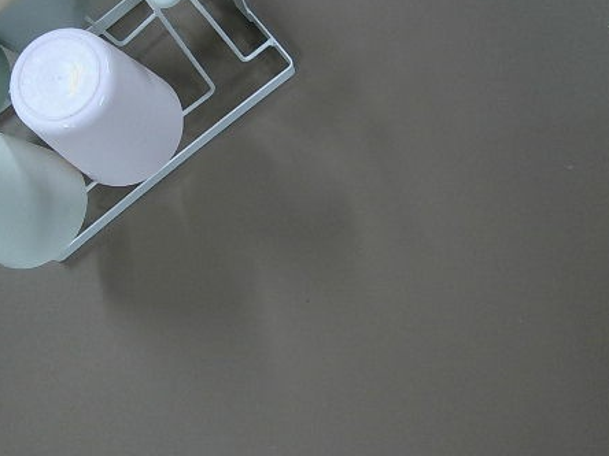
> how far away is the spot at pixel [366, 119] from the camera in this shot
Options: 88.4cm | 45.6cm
45.6cm
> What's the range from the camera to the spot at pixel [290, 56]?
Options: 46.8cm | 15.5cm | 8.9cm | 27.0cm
46.8cm
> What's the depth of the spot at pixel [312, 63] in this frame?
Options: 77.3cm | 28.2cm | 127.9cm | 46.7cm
46.7cm
